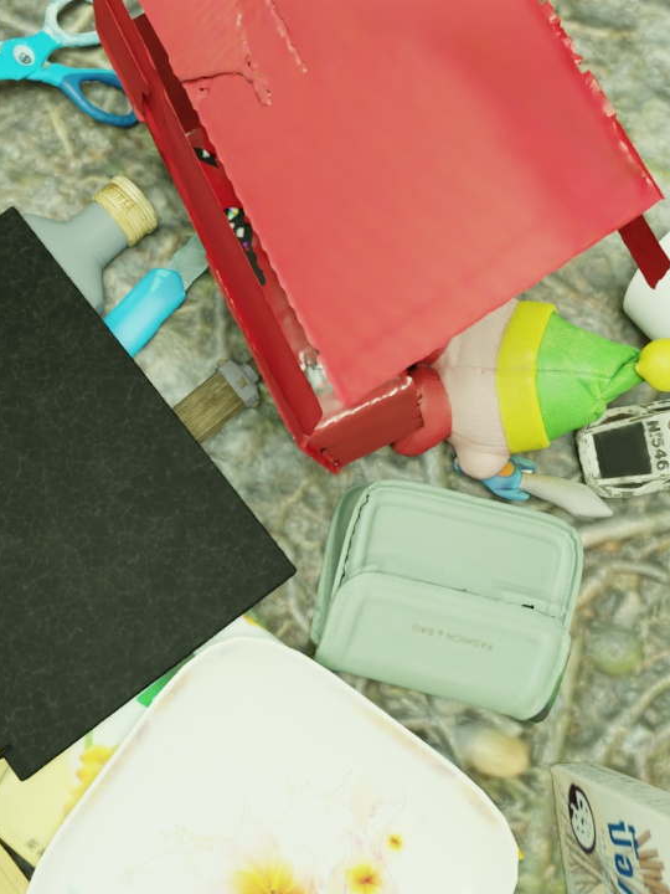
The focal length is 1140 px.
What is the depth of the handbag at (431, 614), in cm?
58.3
